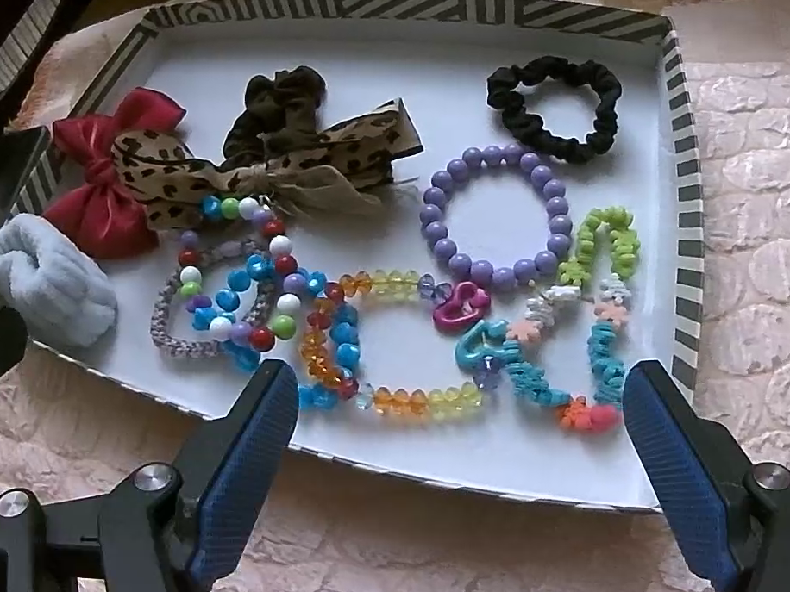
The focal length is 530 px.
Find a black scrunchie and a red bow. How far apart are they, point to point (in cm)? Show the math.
Black scrunchie: at (502, 87), depth ≈ 24.4 cm
Red bow: at (100, 215), depth ≈ 22.9 cm
Difference in the image plane ≈ 21.2 cm
Depth difference = 24.4 − 22.9 = 1.5 cm
Straight-line distance = √(difference in the image plane² + depth difference²) = √(21.2² + 1.5²) = 21.3 cm
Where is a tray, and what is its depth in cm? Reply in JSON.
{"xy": [426, 48], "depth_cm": 27.9}
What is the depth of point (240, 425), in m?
0.085
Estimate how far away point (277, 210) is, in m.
0.226
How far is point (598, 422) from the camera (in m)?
0.173
